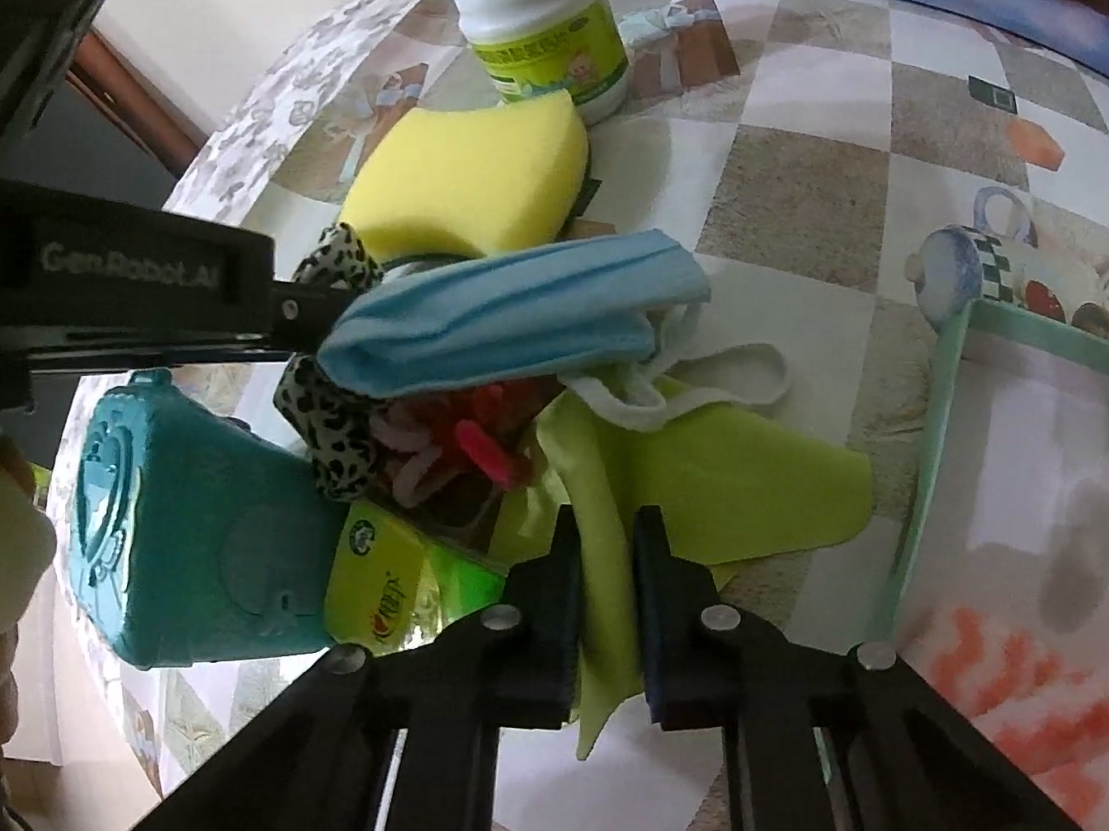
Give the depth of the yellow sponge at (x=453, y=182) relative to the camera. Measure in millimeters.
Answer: 171
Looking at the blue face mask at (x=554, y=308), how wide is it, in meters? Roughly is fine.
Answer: 0.03
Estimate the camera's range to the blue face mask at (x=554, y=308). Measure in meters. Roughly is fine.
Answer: 0.11
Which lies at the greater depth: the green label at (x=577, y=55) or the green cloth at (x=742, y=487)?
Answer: green label
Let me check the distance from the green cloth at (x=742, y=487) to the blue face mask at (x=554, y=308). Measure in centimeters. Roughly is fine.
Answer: 7
